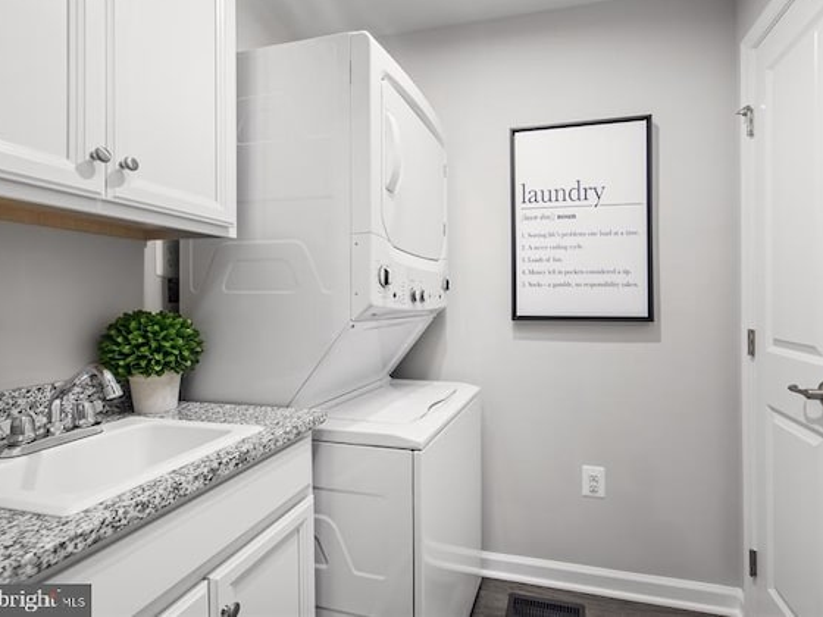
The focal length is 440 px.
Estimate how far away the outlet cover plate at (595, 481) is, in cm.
200.8
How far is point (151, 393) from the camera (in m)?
1.295
